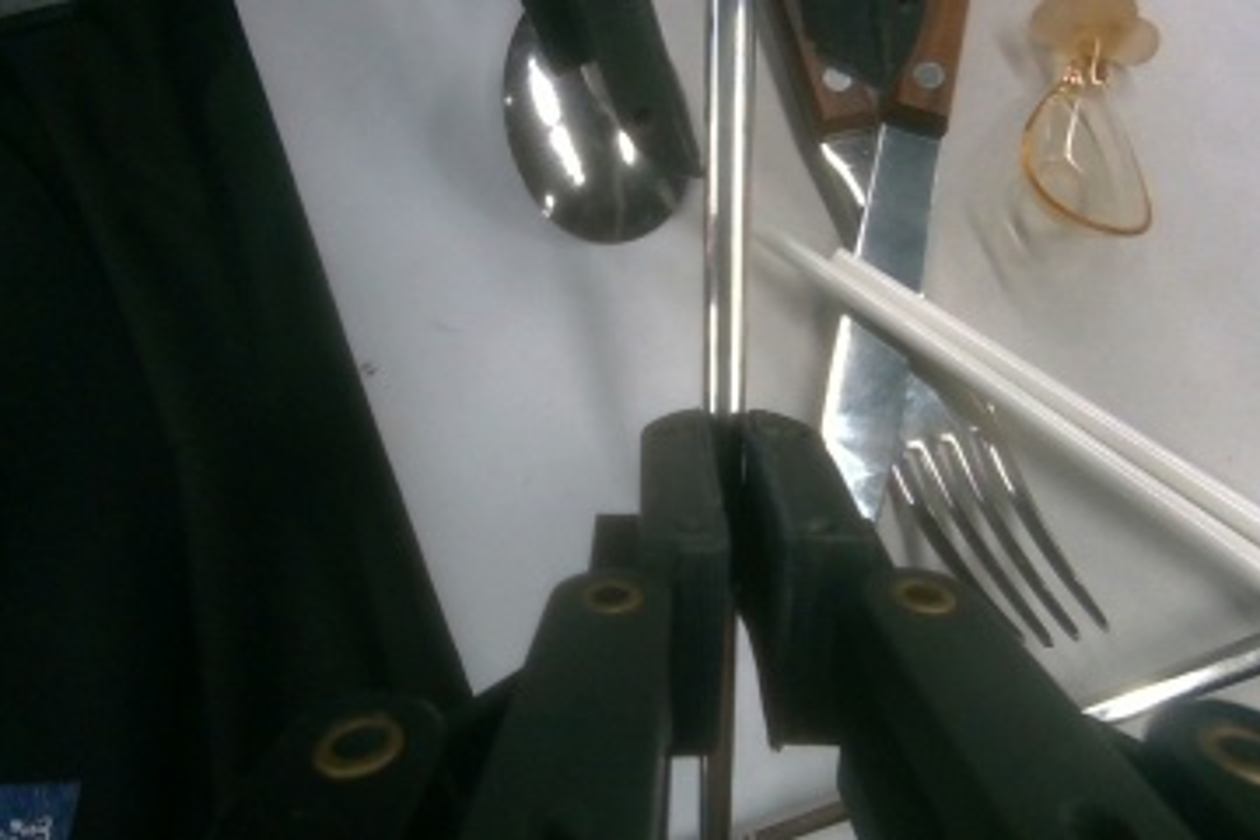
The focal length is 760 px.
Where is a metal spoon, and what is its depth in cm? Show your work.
Location: (603, 194)
Edge pixels: (505, 73), (645, 229)
Apparent size = √((645 − 505)² + (229 − 73)²) = 210 px
Physical size ≈ 4.1 cm
Distance from the camera = focal length × physical size ÷ apparent size = 760 × 4.1 ÷ 210 = 14.8 cm
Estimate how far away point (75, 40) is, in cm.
23.8
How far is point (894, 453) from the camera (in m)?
0.14
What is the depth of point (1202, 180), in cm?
16.4
